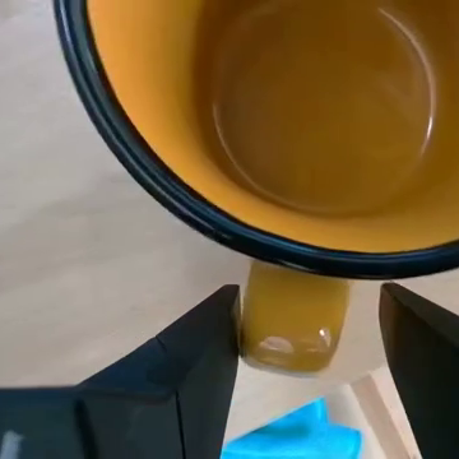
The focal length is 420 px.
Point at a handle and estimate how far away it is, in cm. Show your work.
Location: (295, 304)
Edge pixels: (242, 311), (341, 331)
Apparent size = √((341 − 242)² + (331 − 311)²) = 101 px
True size ≈ 2.4 cm
Distance from the camera = focal length × true size ÷ apparent size = 420 × 2.4 ÷ 101 = 10.0 cm
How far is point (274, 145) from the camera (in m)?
0.147
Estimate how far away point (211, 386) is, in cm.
7.5
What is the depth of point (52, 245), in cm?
17.1
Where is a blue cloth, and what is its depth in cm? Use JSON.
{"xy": [300, 437], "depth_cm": 27.9}
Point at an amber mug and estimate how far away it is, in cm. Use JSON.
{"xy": [365, 135], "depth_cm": 14.6}
